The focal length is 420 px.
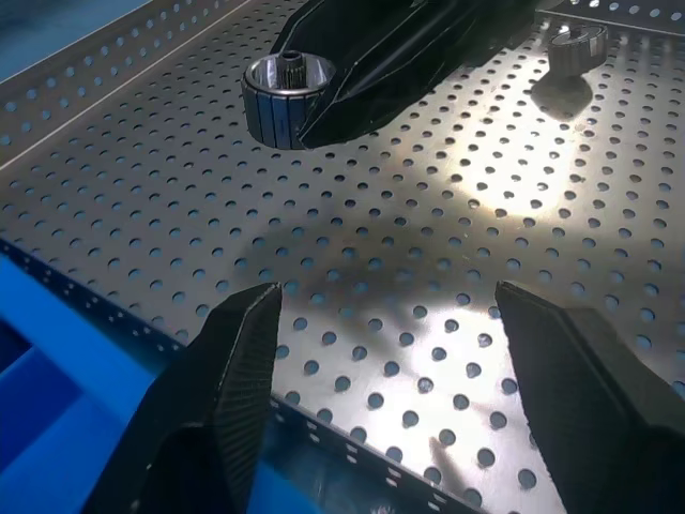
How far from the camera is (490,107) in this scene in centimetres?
28.3

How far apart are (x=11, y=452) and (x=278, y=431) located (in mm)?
93

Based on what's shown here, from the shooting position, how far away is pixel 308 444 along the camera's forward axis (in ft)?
0.507

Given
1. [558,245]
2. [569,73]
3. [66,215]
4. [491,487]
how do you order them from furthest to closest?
1. [569,73]
2. [66,215]
3. [558,245]
4. [491,487]

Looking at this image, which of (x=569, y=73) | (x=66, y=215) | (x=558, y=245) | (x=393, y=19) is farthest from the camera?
(x=569, y=73)

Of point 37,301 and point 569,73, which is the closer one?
point 37,301

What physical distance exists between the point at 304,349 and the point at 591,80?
0.915 ft

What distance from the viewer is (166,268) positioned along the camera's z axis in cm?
21.6

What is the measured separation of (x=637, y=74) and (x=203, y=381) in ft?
1.187

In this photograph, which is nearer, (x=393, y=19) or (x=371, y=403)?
(x=393, y=19)

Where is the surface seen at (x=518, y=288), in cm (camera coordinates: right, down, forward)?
(4.1, 0.7, 9.9)

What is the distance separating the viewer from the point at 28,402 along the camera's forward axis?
14.2 centimetres

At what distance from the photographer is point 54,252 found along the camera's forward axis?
0.227 metres

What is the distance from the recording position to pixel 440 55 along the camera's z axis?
12.4cm

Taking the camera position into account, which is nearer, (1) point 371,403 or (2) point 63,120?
(1) point 371,403

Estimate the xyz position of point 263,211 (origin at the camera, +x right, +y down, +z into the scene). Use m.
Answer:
(-0.044, -0.026, 0.234)

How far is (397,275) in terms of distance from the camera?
0.207m

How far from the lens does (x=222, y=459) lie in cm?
6.2

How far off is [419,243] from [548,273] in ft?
0.210

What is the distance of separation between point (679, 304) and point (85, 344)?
239 millimetres

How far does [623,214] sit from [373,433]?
0.177 m

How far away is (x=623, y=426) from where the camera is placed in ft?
0.200

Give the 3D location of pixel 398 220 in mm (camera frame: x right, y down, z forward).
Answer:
(30, -21, 229)
